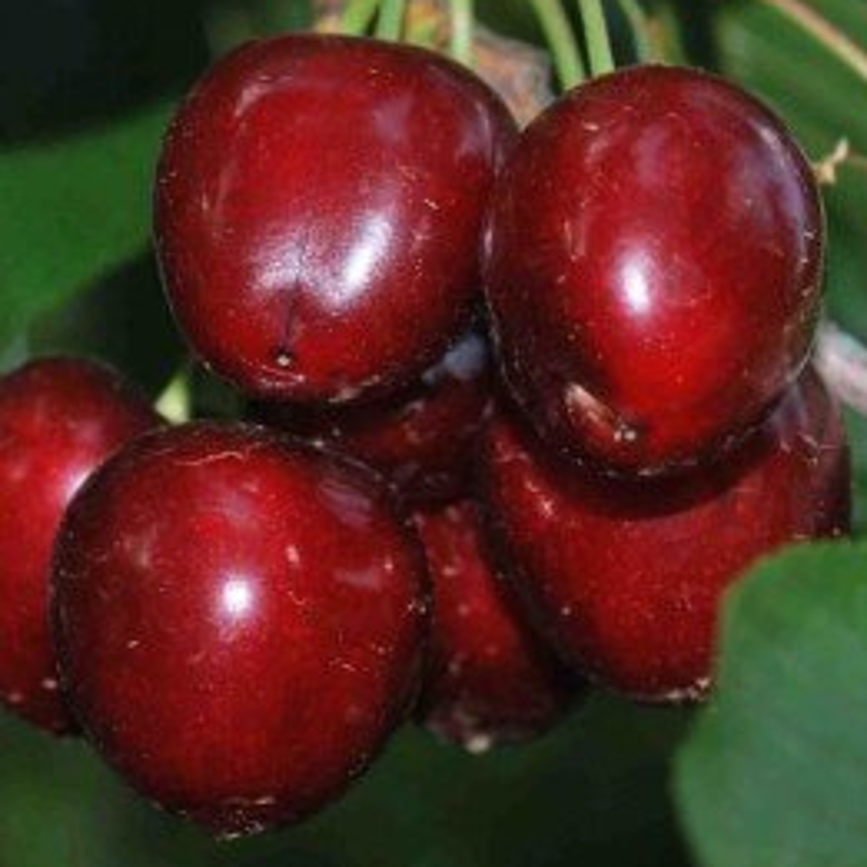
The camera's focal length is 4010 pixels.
distance camera to the dark red cherry seen at (652, 267): 22.8 centimetres
camera depth of the cluster of cherry seen at (410, 430): 24.6 centimetres
point (317, 217) depth value: 23.3 centimetres
d(the cluster of cherry seen at (410, 430), the dark red cherry seen at (652, 267)): 2.5 centimetres
point (181, 519) depth value: 23.4 centimetres
point (390, 197) camera range: 23.4 centimetres
camera range to point (629, 403): 22.8 centimetres
